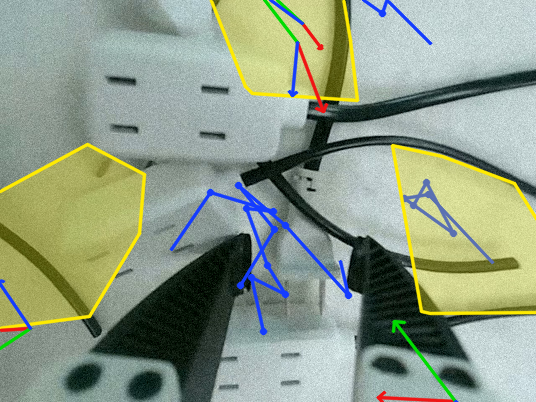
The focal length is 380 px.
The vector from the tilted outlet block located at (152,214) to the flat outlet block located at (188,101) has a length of 3.4 cm.
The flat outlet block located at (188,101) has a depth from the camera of 9.4 cm.
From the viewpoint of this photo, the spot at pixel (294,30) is 11.8 cm away.
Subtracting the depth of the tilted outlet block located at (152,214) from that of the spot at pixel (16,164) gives 2.4 cm.
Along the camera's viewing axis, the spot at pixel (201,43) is 9.2 cm out.
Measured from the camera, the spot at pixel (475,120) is 12.6 cm away.
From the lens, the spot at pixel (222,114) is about 9.7 cm away.
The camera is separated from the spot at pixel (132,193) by 11.2 cm.
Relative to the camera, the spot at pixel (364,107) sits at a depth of 11.5 cm.
